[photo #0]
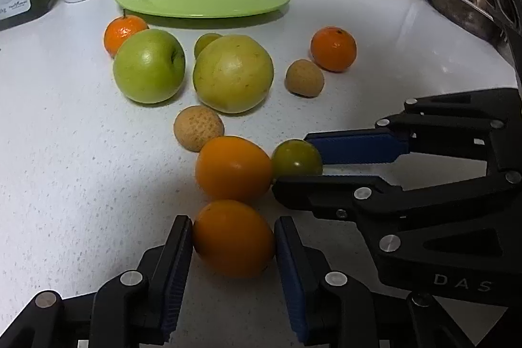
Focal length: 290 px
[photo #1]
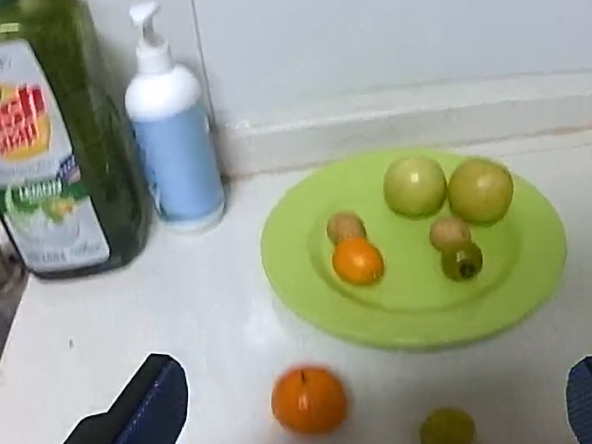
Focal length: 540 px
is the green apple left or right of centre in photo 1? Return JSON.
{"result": "right"}

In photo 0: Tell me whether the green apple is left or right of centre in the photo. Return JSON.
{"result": "left"}

